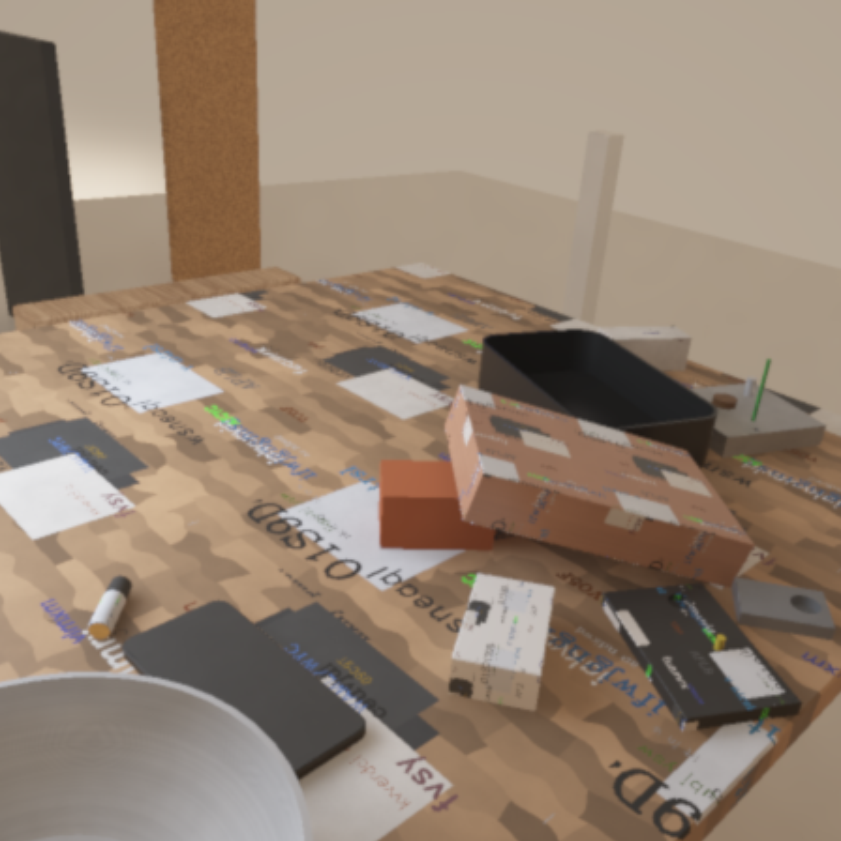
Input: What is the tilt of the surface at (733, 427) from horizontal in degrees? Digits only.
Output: 1
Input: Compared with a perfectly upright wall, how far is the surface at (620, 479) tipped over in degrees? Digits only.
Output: 75
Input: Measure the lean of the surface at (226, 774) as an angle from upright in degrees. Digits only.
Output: 39
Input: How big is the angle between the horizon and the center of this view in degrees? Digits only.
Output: 25
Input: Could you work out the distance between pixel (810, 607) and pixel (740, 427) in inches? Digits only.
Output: 10.8
